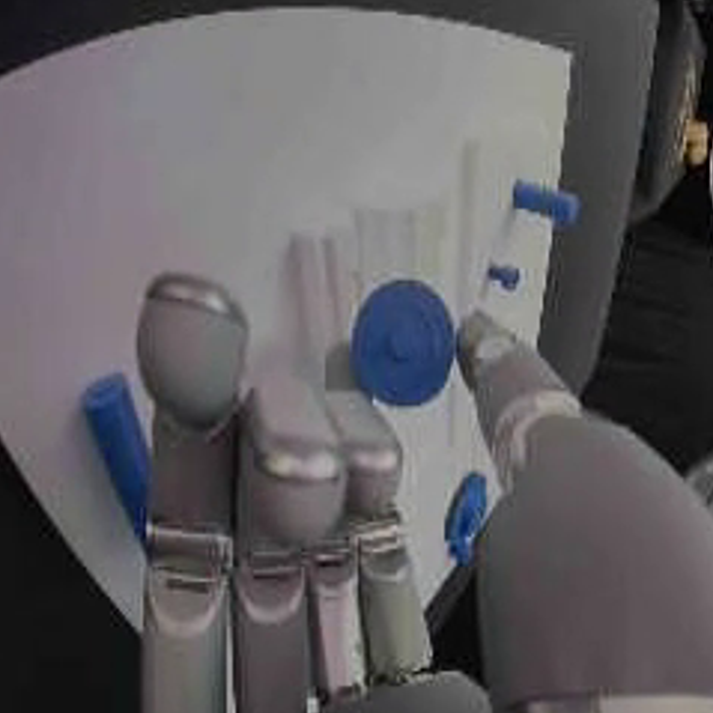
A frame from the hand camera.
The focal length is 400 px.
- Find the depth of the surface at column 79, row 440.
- Its depth is about 4.2 inches.
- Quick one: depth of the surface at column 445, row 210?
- Around 7.9 inches.
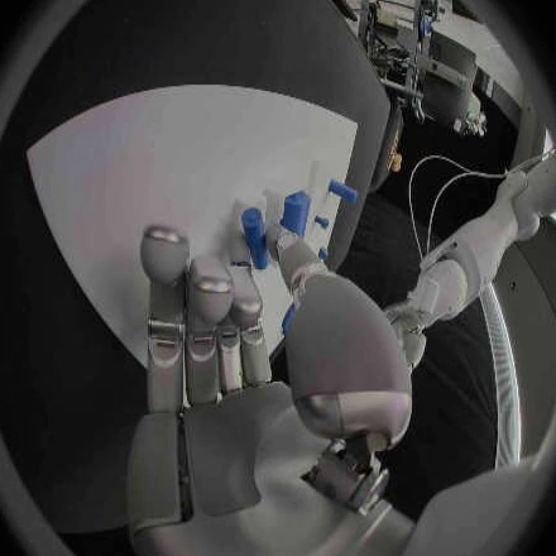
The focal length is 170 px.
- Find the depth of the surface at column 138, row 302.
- Its depth is about 3.2 inches.
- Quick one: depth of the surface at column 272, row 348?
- Around 14.1 inches.
